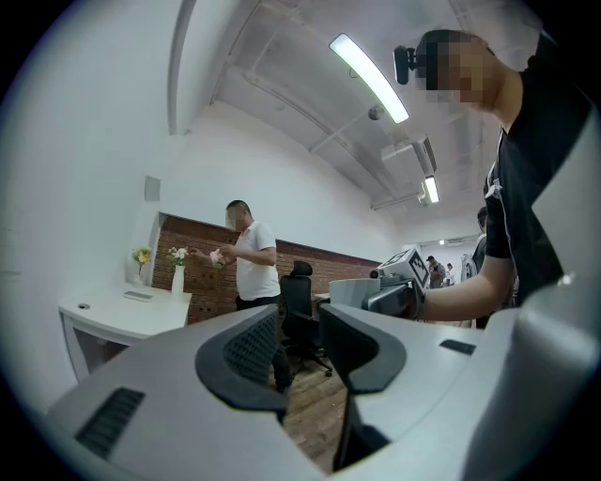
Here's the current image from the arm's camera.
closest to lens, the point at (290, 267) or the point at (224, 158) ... the point at (224, 158)
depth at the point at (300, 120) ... 1.74 m
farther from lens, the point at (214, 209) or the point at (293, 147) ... the point at (293, 147)
